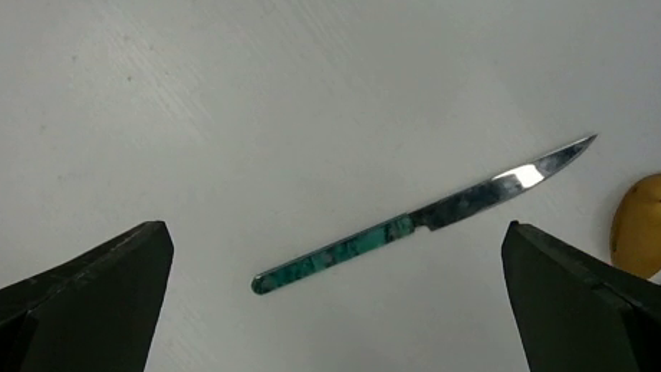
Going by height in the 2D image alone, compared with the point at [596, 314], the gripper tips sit higher.
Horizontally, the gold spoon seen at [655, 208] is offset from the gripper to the right.
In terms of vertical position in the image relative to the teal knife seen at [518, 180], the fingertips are further down.
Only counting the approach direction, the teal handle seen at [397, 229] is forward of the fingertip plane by 11.7 centimeters.
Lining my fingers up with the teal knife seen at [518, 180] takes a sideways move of 11.1 centimeters right.
